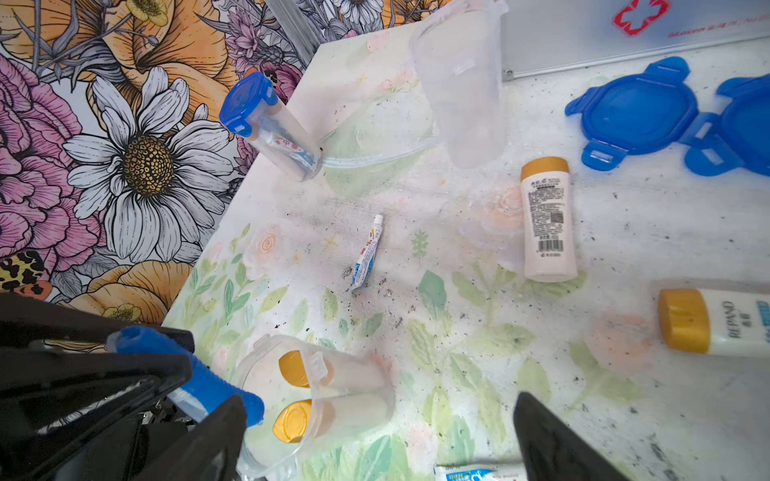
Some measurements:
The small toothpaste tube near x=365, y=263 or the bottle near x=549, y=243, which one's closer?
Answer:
It looks like the bottle is nearer.
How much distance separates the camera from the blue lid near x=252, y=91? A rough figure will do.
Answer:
About 36 centimeters.
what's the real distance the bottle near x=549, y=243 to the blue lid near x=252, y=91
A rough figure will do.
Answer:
They're about 39 centimeters apart.
